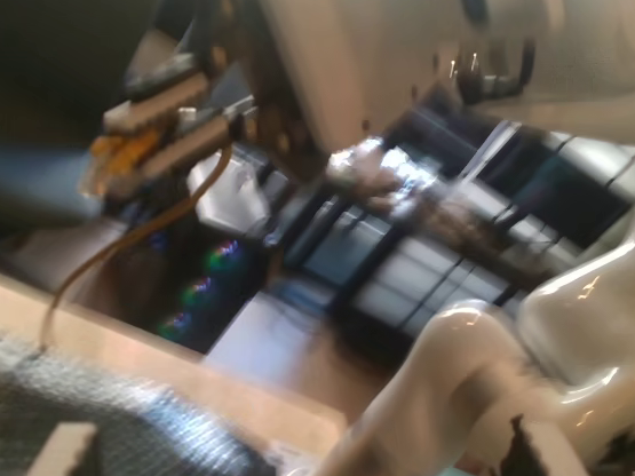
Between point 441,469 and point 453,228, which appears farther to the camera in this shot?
point 453,228

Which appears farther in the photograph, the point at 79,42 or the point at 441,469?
the point at 79,42

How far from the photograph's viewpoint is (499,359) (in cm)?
61.4

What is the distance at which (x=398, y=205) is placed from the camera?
2.217 meters

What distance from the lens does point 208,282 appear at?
6.246ft

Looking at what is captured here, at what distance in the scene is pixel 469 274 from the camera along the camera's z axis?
3.113 metres

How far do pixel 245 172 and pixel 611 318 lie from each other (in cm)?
170.6

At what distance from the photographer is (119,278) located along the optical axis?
215.3cm

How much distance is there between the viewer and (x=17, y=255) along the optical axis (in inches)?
81.17

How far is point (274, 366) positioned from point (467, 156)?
3.486 feet

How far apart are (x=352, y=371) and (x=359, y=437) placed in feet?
7.235

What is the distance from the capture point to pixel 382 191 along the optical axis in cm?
218.6

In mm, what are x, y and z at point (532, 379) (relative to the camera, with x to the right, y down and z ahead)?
(185, 121, 599)

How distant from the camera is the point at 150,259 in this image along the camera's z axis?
78.04 inches

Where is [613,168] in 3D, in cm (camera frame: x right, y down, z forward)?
(109.5, -25.5, 259.8)

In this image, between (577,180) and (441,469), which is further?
(577,180)

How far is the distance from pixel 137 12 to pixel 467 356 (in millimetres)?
1281
